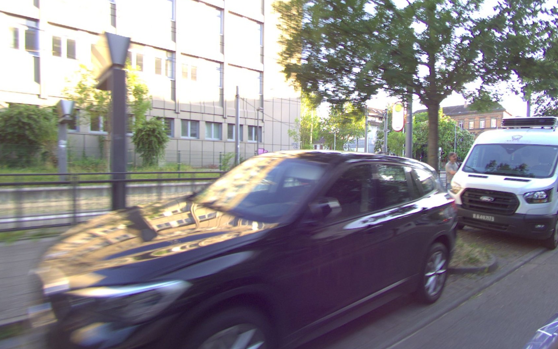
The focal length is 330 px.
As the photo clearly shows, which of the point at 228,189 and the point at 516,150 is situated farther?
the point at 516,150

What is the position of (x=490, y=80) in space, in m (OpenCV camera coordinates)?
(3.86, -1.65, 5.83)

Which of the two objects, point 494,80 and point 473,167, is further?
point 473,167

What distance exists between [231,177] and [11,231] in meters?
4.05

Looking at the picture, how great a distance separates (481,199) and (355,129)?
203 ft

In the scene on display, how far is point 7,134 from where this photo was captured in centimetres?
1806

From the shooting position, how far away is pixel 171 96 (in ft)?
87.4

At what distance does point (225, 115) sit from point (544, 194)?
2613 cm

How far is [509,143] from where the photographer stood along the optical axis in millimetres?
7192

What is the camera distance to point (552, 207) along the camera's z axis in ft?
19.1

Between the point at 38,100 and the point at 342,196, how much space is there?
970 inches

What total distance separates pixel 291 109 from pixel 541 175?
29.2 meters

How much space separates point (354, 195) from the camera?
10.6 ft

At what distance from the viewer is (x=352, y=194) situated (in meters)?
3.21

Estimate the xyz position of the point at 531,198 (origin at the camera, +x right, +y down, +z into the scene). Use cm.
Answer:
(472, 44, 599)

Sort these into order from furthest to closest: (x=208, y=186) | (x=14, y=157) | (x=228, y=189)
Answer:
(x=14, y=157) > (x=208, y=186) > (x=228, y=189)

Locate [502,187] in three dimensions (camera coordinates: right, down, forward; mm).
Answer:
(4290, 242, 6167)

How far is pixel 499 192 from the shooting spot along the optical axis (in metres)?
6.19

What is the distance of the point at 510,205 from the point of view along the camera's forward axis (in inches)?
237

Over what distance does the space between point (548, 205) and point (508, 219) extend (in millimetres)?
707

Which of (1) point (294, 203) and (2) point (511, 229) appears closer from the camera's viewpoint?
(1) point (294, 203)

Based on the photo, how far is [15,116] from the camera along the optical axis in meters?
18.1

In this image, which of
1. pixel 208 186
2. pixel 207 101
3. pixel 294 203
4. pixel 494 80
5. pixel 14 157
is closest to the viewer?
pixel 208 186
